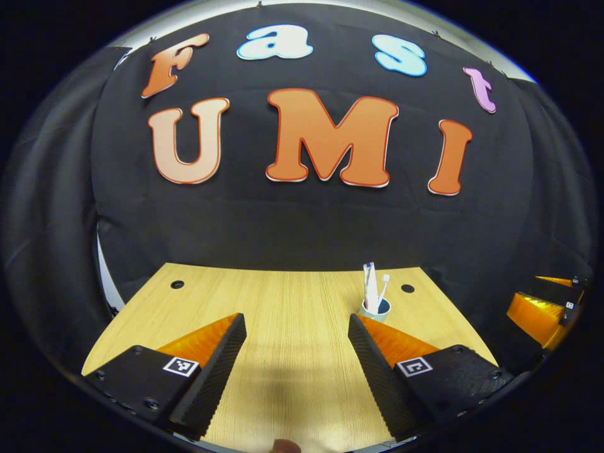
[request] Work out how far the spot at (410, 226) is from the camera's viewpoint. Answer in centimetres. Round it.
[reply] About 55 cm from the camera.
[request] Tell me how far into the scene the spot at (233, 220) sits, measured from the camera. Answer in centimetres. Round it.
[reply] 52 cm.
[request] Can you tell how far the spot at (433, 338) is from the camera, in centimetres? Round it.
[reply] Around 36 cm.
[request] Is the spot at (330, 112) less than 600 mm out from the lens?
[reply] yes
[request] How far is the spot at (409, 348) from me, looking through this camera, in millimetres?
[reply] The depth is 81 mm.
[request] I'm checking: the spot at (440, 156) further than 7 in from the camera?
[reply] yes
